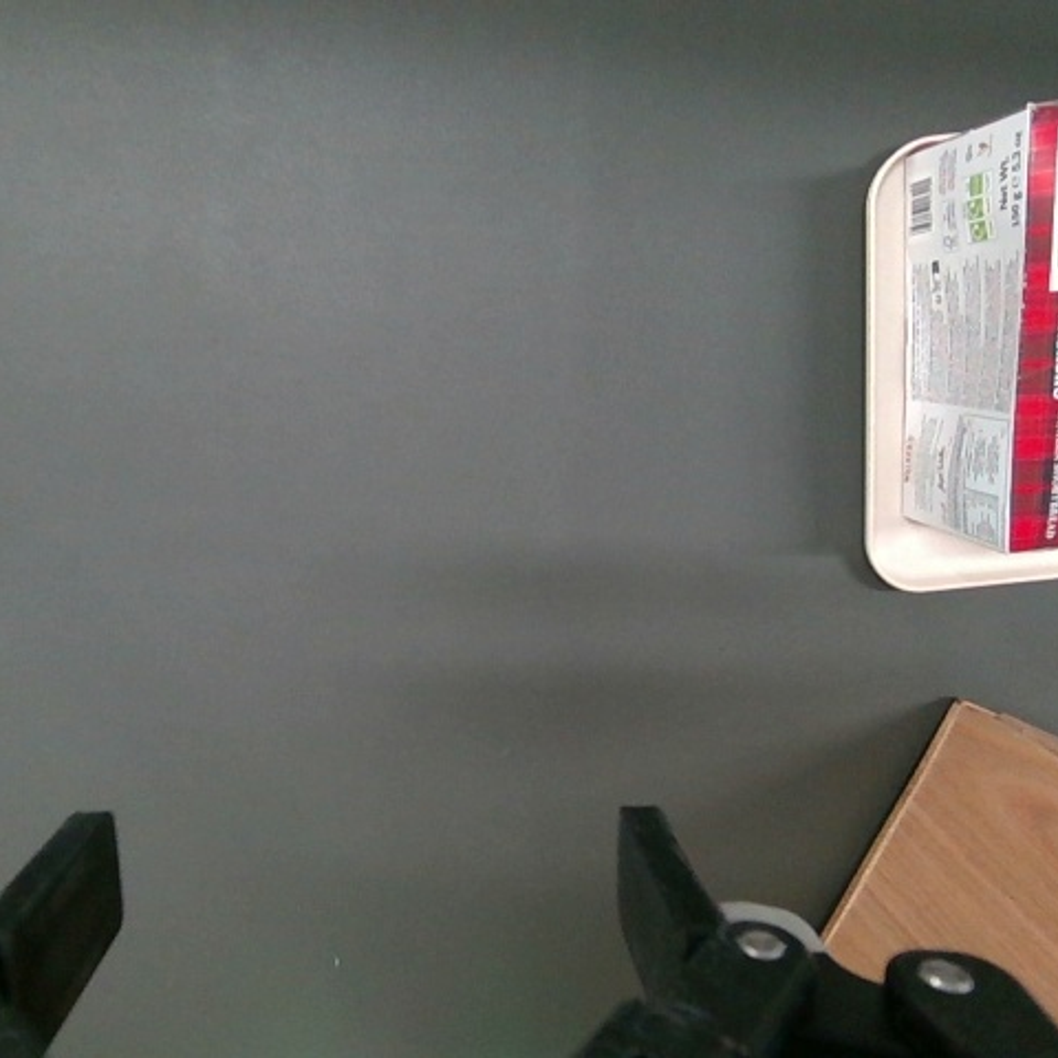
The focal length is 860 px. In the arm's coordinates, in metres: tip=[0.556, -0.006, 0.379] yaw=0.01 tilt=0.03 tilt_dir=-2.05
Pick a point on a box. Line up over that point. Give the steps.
Box: at (999, 197)
Spot straight below the gripper: (410, 508)
Offset right in the image: about 0.290 m
Offset up in the image: about 0.164 m
Image right, in the arm's axes = (cos(yaw), sin(yaw)) = (cos(0.01), sin(0.01)) = (1.000, 0.010)
Image up, in the arm's axes = (-sin(yaw), cos(yaw)) = (-0.010, 1.000)
Move = offset right * image right + offset up * image up = 0.290 * (1.000, 0.010) + 0.164 * (-0.010, 1.000) = (0.288, 0.167) m
New position = tip + move = (0.556, -0.006) + (0.288, 0.167) = (0.844, 0.161) m
Distance to move = sqrt(0.288^2 + 0.167^2) = 0.333 m
Lined up already (within 0.02 m)? 0.333 >= 0.02, so no
